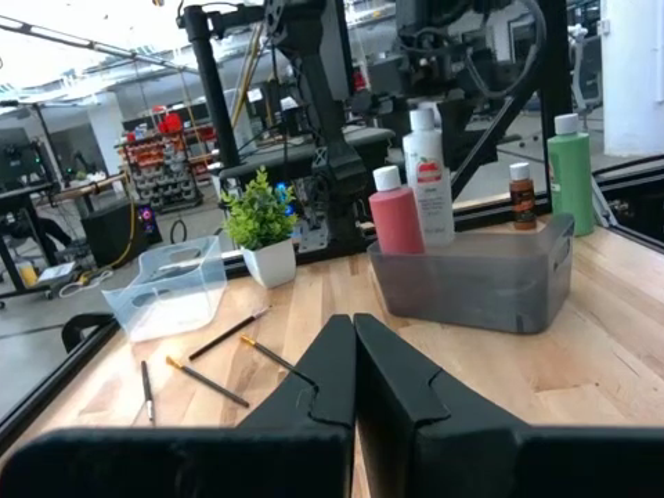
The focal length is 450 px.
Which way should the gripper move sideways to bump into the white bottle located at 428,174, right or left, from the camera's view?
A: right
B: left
A
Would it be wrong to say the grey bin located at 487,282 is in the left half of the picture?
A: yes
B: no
A
